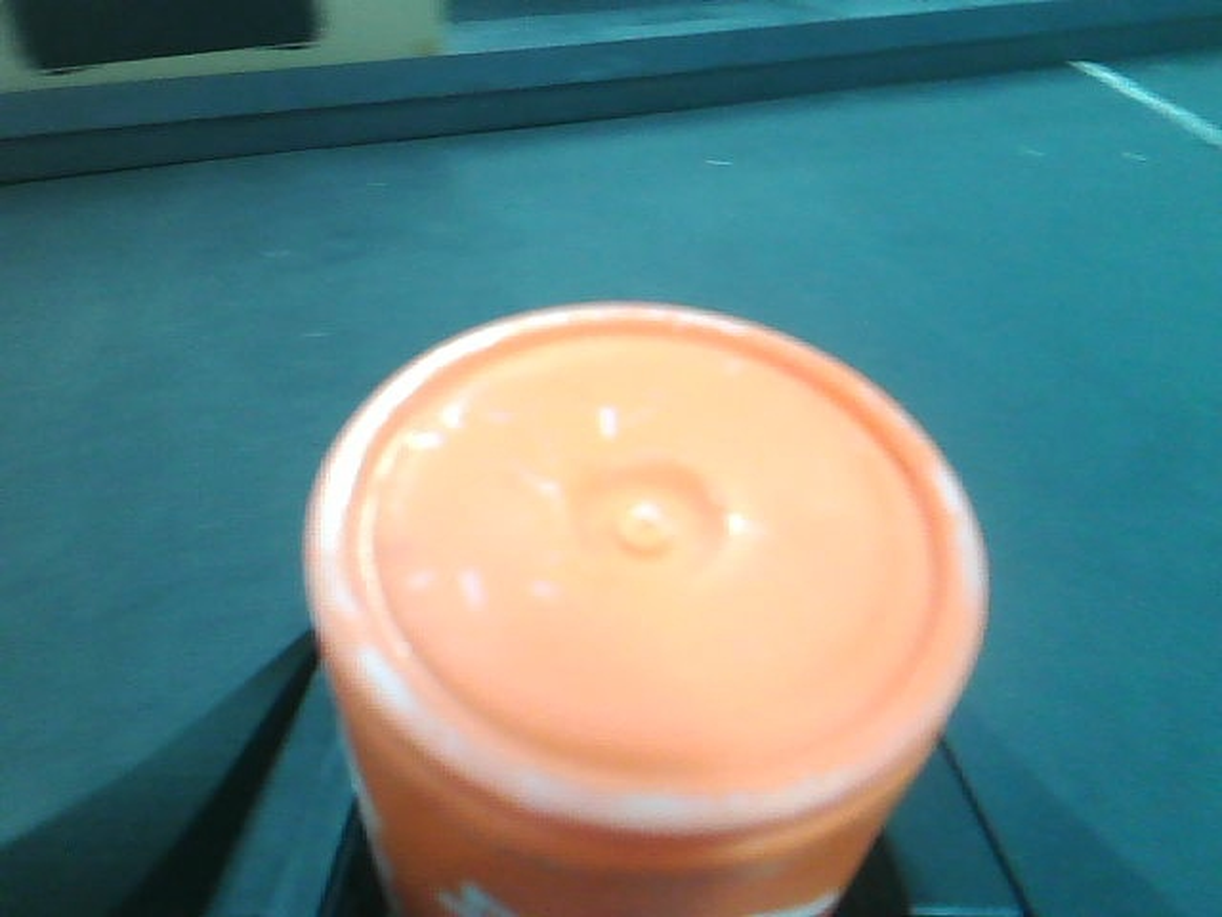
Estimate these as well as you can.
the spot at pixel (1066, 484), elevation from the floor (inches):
0
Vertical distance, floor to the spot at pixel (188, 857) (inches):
13
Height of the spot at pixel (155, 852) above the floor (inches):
13
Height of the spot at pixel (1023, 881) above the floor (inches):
13
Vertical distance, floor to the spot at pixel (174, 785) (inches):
13
